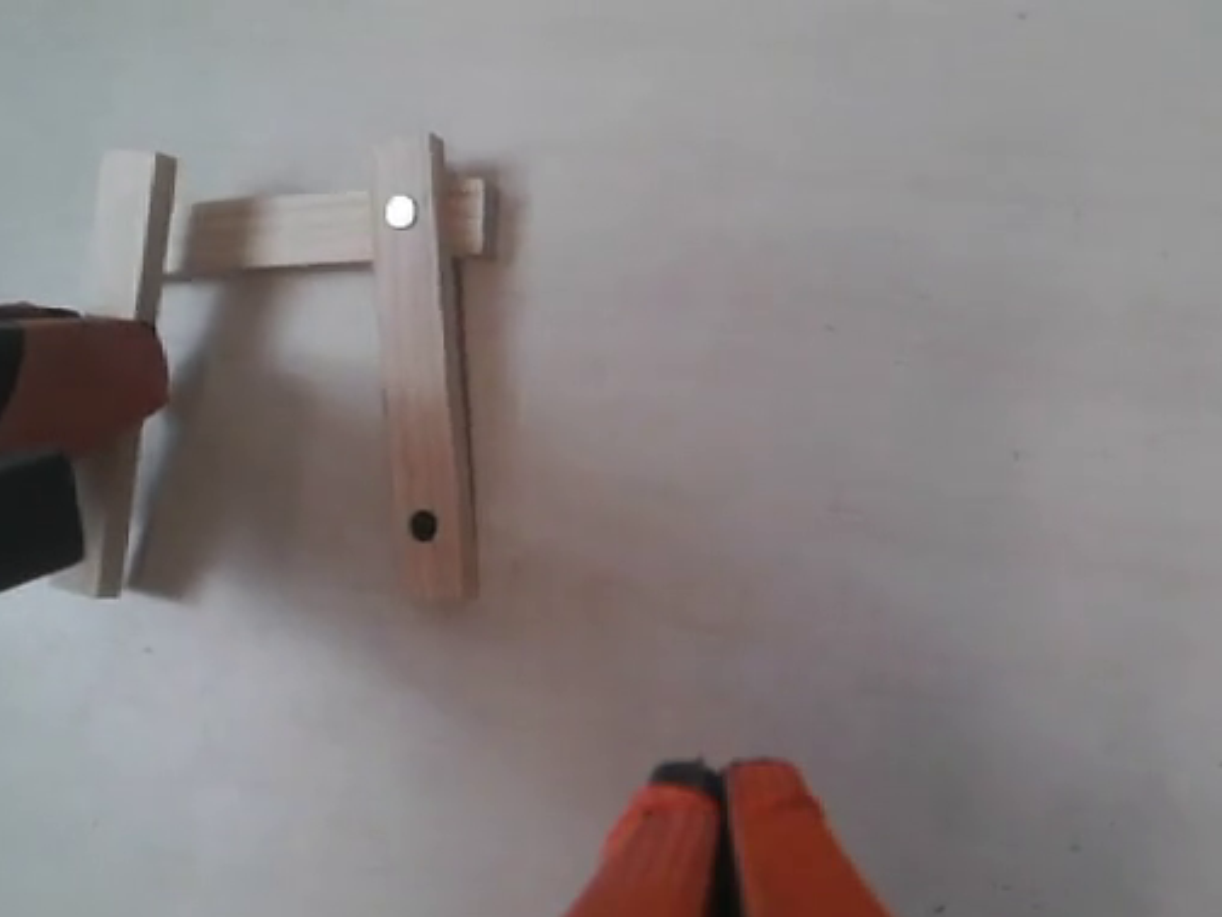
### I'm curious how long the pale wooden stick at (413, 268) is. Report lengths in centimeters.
close to 10.8 cm

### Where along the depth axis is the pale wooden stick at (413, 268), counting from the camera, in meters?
Approximately 0.281 m.

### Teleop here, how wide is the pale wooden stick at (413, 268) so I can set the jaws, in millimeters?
Around 19 mm, I'd say.

